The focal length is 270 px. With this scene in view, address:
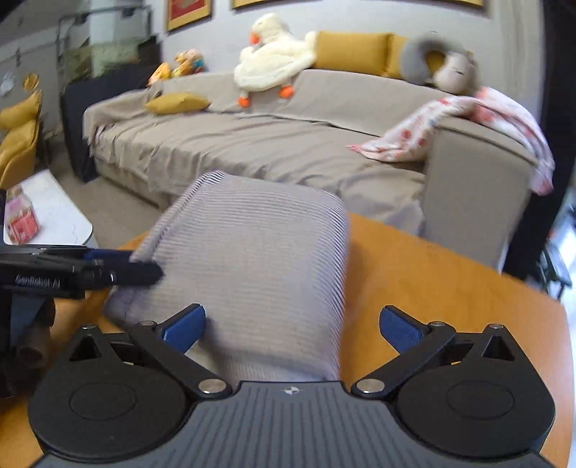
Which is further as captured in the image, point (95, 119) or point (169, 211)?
point (95, 119)

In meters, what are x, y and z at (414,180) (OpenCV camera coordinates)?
(0.328, -0.170, 0.649)

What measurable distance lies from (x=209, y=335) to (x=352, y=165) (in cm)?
67.9

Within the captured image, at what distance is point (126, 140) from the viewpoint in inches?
47.89

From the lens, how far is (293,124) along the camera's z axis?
3.584 feet

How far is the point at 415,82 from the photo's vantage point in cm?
91.5

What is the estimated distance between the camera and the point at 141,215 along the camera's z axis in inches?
51.91

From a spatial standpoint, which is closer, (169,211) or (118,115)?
(169,211)

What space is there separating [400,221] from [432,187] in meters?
0.109

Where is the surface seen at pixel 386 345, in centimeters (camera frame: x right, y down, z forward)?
(7.8, 8.3, 20.0)

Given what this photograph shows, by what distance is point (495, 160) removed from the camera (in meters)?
0.406

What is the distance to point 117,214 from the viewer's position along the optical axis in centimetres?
134.7

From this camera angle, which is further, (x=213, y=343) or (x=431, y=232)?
(x=431, y=232)

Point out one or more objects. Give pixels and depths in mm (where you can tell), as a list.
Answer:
- white side table (54, 212)
- floral blanket (457, 106): 510 mm
- grey sofa (288, 144): 863 mm
- jar (21, 216)
- plush duck (270, 54): 1244 mm

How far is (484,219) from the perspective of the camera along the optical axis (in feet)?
1.563

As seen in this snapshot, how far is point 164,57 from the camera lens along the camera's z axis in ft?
6.186

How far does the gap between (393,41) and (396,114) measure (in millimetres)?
434

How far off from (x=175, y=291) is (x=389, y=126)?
3.778 feet
